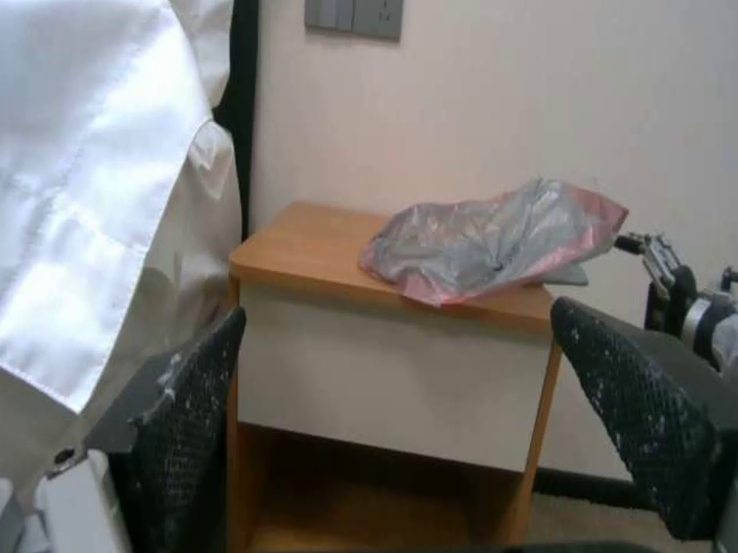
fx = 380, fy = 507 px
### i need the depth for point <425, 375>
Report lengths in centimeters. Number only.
45.5

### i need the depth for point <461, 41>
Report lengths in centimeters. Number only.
66.9

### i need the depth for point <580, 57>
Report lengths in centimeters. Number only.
66.8

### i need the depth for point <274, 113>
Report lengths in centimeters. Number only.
70.7

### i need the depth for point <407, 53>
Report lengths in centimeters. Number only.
67.6

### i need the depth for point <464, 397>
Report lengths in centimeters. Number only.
45.9

